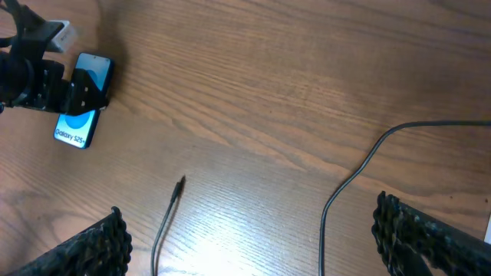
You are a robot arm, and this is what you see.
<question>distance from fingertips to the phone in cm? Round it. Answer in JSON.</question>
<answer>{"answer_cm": 42}</answer>
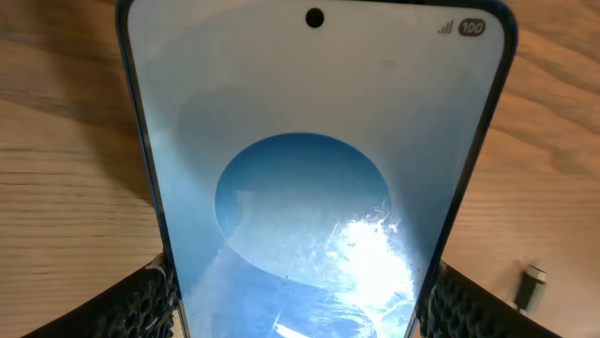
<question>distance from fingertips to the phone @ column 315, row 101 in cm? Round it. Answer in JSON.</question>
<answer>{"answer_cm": 6}</answer>
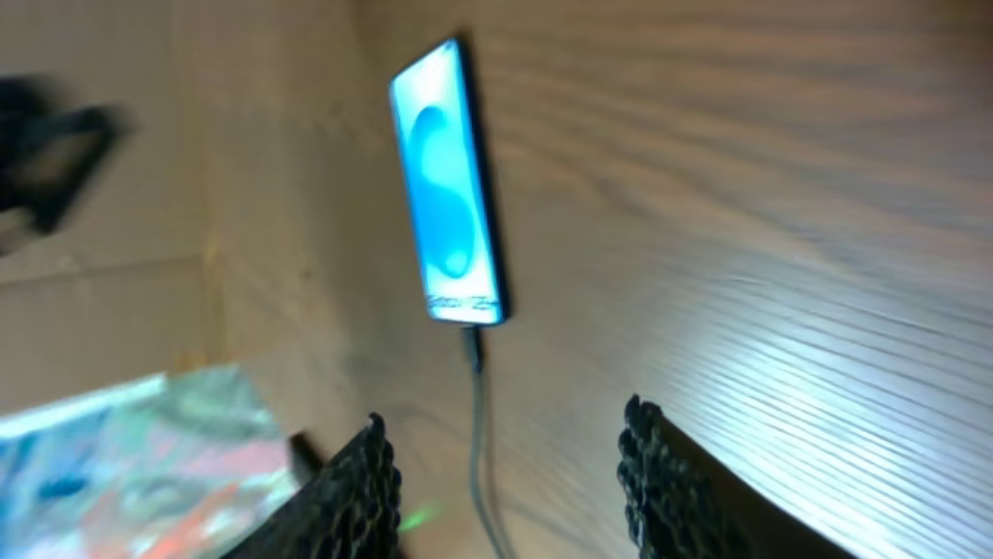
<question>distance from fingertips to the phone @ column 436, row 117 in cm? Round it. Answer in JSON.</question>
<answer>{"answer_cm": 23}</answer>
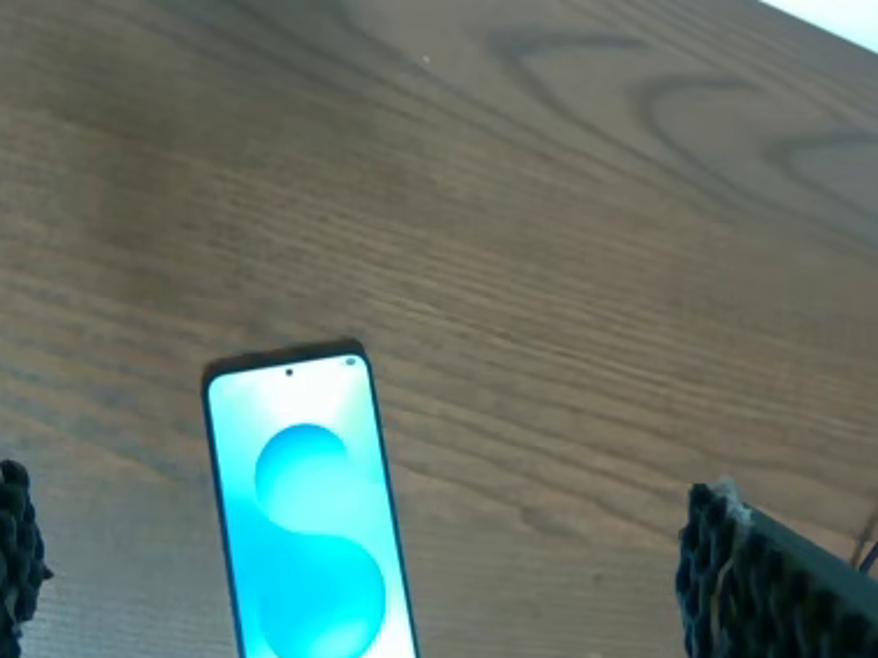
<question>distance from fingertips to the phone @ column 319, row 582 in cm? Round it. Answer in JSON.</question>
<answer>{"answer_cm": 24}</answer>
